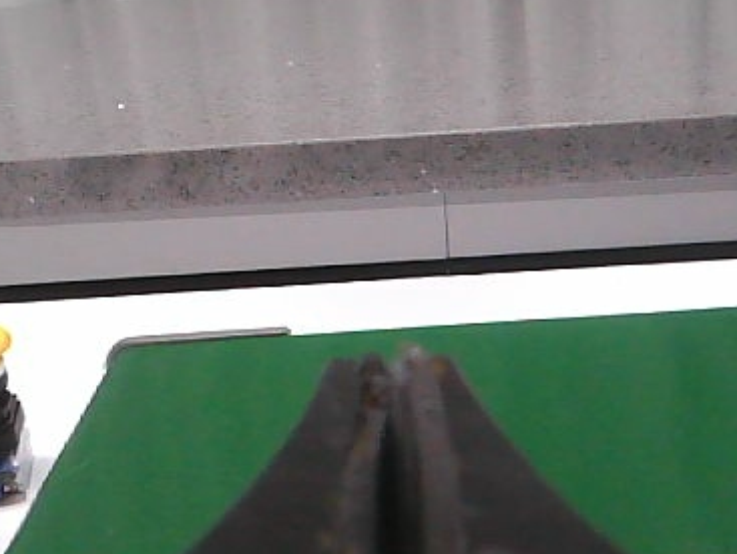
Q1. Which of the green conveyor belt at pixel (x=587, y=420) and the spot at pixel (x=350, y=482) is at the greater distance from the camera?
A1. the green conveyor belt at pixel (x=587, y=420)

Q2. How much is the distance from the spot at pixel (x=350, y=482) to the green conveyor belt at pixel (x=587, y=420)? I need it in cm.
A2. 28.4 centimeters

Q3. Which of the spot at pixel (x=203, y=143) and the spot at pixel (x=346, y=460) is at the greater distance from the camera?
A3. the spot at pixel (x=203, y=143)

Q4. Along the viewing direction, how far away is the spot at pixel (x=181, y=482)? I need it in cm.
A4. 34.2 centimeters

